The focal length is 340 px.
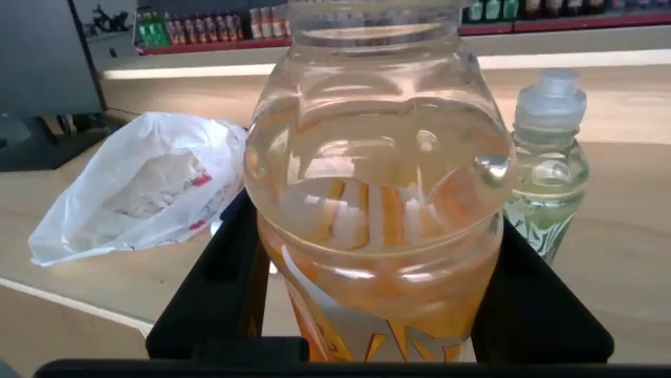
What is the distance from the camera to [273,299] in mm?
398

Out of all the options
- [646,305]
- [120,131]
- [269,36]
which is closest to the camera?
[646,305]

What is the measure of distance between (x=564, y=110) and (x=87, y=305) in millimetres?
559

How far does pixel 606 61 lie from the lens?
1.452 ft

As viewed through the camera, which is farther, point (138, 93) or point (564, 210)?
point (138, 93)

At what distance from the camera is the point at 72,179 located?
2.489 ft

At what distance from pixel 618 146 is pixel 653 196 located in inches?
5.58

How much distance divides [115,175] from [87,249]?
0.177 meters

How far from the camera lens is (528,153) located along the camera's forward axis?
0.251 metres

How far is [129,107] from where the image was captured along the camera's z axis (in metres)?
0.963

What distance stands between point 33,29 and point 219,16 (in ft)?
4.793

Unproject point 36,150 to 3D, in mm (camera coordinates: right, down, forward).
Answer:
(-793, -98, 906)

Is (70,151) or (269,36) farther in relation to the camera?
(269,36)

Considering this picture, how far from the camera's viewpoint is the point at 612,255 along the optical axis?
40.2 centimetres

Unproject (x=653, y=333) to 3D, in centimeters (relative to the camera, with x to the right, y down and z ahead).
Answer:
(30.6, 14.0, 32.6)

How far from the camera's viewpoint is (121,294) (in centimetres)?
45.0

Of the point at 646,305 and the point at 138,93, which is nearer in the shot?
the point at 646,305

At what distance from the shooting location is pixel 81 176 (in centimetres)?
58.1

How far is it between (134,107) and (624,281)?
1103 mm

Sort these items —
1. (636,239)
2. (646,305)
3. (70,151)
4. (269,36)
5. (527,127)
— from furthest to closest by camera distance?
(269,36)
(70,151)
(636,239)
(646,305)
(527,127)

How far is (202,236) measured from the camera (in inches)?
20.25

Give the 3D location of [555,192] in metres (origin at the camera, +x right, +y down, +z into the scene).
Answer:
(0.161, 0.004, 0.249)

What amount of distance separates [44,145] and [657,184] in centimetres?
133.1
